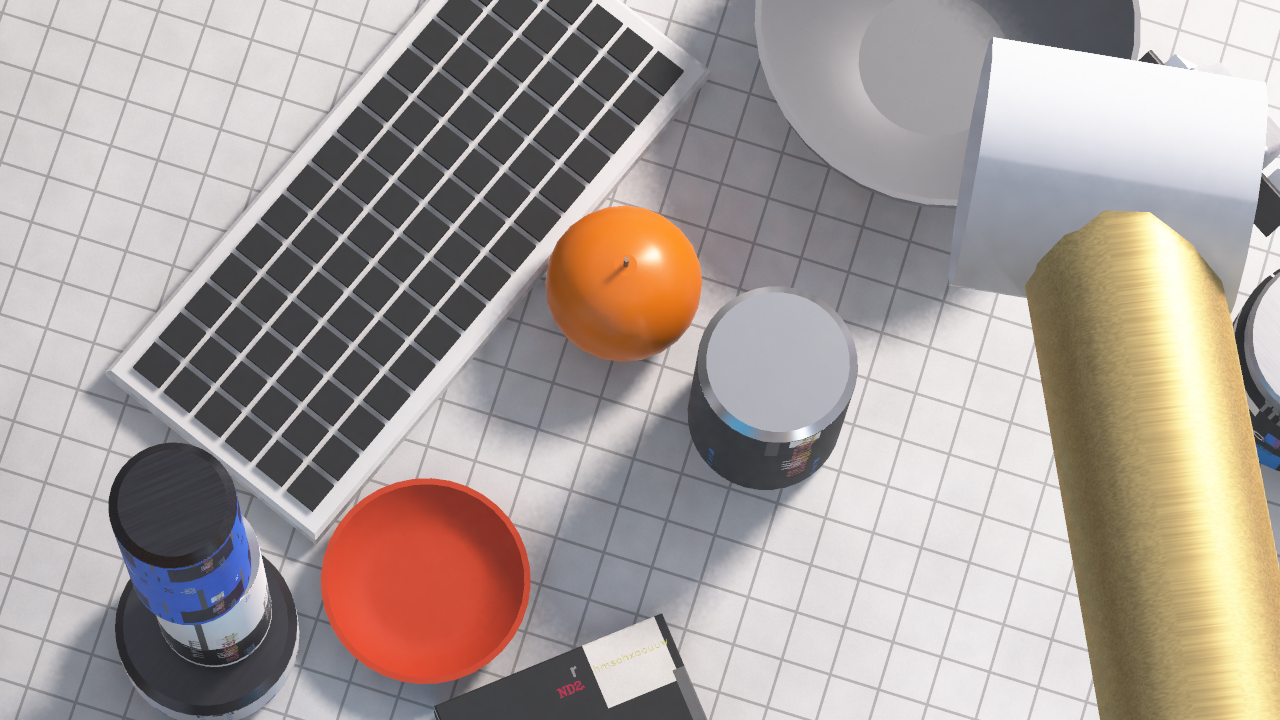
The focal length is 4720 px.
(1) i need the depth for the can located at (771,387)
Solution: 2.16 m
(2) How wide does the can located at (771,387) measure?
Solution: 0.07 m
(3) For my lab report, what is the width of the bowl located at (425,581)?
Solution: 0.10 m
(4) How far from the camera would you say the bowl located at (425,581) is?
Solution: 2.24 m
